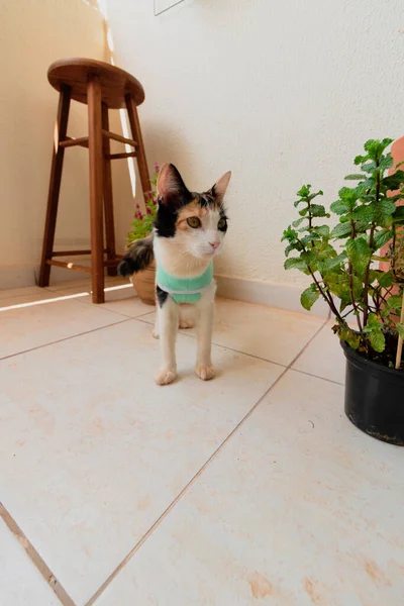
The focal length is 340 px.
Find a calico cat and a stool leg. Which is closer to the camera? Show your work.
Calico cat: pixel (182, 265), depth ≈ 55.9 cm
Stool leg: pixel (95, 189), depth ≈ 88.0 cm
Comparison: 55.9 < 88.0
Answer: calico cat
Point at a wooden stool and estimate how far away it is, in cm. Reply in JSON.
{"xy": [98, 101], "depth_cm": 87.0}
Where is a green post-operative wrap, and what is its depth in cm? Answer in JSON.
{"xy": [184, 284], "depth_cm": 56.2}
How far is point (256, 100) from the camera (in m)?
0.88
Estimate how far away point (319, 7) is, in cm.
76.2
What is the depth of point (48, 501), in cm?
36.1
